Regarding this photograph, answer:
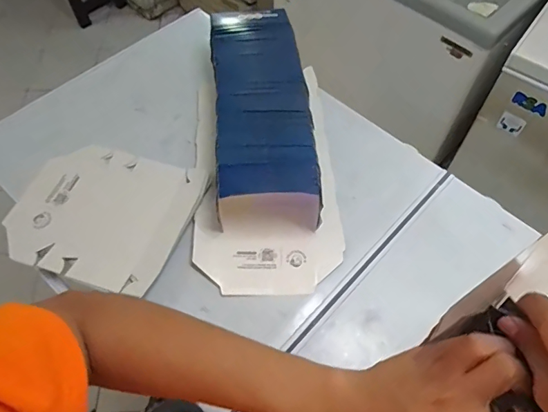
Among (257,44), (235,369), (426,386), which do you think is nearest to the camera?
(426,386)

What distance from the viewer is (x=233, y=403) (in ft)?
1.215

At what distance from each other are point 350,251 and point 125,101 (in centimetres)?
70.2

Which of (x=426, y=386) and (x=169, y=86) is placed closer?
(x=426, y=386)

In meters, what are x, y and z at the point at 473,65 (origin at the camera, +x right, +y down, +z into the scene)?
(0.645, -0.456, 1.361)

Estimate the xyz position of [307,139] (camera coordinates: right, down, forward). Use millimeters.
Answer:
(66, -127, 829)

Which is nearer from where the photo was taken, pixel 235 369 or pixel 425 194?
pixel 235 369

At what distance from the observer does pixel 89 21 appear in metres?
2.460

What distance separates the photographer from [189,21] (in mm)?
1152

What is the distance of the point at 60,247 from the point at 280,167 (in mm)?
438

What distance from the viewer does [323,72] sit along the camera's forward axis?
5.756 feet

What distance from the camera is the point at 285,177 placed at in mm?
796

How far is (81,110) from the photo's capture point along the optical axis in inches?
42.75

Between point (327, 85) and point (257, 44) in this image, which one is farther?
point (327, 85)

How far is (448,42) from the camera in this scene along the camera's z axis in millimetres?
1317

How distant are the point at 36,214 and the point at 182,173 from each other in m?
0.288

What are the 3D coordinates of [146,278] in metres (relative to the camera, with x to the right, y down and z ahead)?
(-0.231, 0.132, 0.803)

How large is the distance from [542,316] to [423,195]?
2.081 ft

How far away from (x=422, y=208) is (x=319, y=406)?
62.0 centimetres

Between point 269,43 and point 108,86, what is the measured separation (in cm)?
42.7

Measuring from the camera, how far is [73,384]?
347 mm

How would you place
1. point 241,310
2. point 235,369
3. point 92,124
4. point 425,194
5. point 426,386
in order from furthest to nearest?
point 92,124
point 425,194
point 241,310
point 235,369
point 426,386

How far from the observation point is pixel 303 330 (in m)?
0.760
